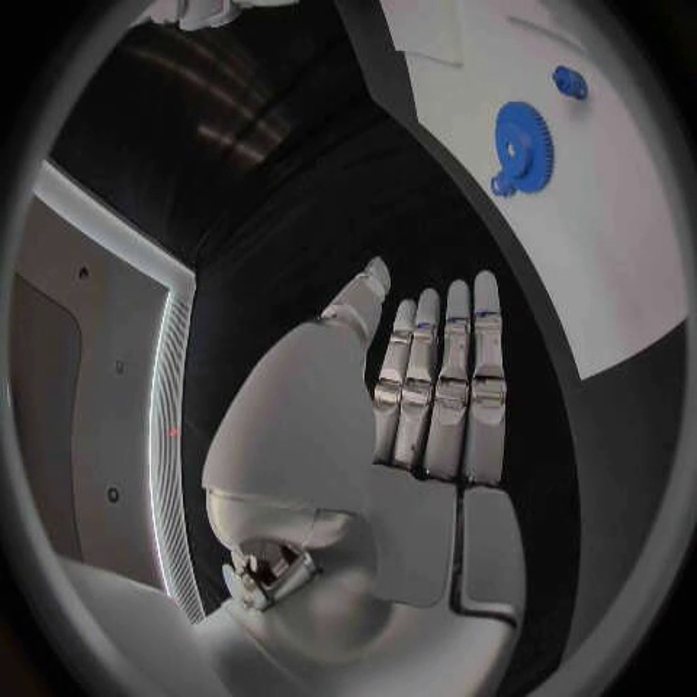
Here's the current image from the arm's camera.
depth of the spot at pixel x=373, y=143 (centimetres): 96
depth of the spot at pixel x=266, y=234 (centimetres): 116
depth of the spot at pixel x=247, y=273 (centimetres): 116
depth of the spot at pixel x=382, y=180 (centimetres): 89
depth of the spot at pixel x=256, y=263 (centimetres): 114
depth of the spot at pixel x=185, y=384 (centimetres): 128
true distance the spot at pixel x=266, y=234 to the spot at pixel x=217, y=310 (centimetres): 56
